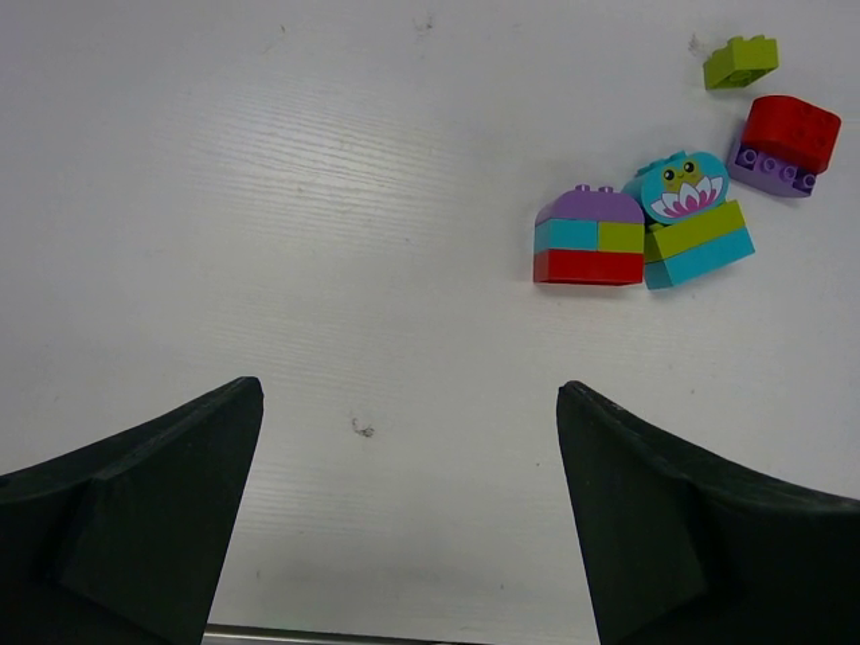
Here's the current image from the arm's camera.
### From the viewpoint of someone looking back toward the camera, is the purple brick @ (586, 204) left of the small lime green brick @ (742, 61)?
no

### If a vertical line swept across the image from right to left, which would it hit last: the small lime green brick @ (742, 61) or the little teal brick @ (556, 234)?
the little teal brick

### If you kept only the pixel columns with index below width / 2, would the small square red plastic brick @ (562, 268) still be visible?
no

### Which half of the photo, left or right, would you crop off to keep the small square red plastic brick @ (562, 268)?
left

